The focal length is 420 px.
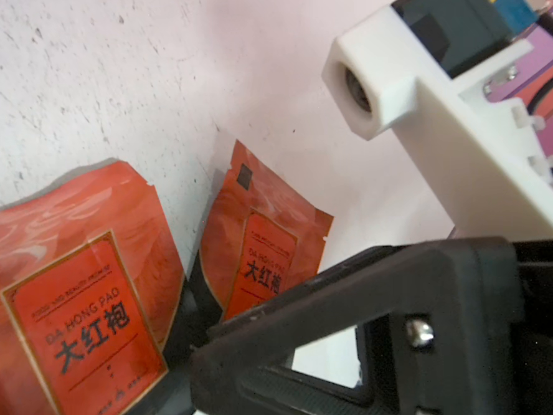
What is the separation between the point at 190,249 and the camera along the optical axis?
0.162m

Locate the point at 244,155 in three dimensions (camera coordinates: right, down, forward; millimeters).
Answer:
(-16, -22, 190)

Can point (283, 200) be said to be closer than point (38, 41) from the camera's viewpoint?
No

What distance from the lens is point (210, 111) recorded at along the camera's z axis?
0.585ft

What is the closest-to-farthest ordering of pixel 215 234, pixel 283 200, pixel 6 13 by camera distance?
1. pixel 6 13
2. pixel 215 234
3. pixel 283 200

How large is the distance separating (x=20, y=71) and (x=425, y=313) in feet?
0.417

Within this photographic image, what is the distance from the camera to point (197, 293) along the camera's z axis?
0.156 m

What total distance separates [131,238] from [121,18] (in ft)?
0.247

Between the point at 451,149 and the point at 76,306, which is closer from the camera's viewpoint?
the point at 76,306

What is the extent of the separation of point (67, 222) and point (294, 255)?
0.119 metres

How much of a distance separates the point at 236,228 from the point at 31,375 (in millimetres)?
95

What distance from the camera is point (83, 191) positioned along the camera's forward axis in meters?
0.118

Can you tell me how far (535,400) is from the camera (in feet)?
0.361

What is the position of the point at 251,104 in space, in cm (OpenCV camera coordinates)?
(-1.3, -4.7, 20.4)

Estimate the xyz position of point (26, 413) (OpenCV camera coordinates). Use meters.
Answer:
(-0.067, 0.052, 0.100)

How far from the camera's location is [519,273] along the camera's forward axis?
12.7 centimetres

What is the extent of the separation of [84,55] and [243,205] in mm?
87

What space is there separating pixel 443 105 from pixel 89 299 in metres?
0.122

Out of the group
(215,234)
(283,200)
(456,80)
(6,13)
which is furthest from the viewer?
(283,200)

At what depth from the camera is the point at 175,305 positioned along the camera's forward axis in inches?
5.72

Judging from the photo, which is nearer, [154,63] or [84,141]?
[84,141]

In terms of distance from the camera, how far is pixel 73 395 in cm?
11.1

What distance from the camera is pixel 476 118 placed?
14.2 cm
